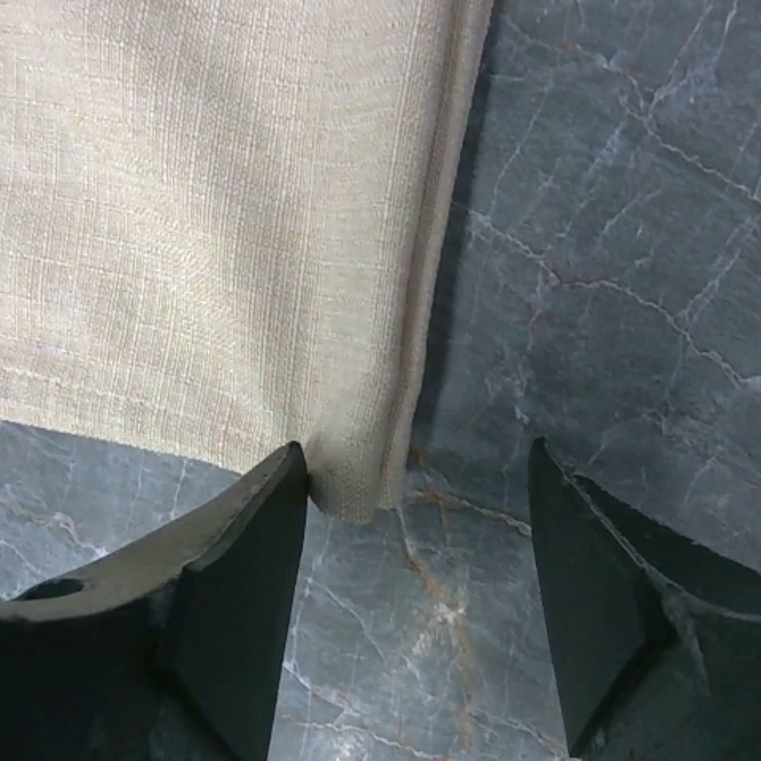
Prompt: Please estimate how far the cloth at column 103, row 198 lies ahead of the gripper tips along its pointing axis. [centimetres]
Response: ~5 cm.

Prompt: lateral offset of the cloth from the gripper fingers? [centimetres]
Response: Left by 7 cm.

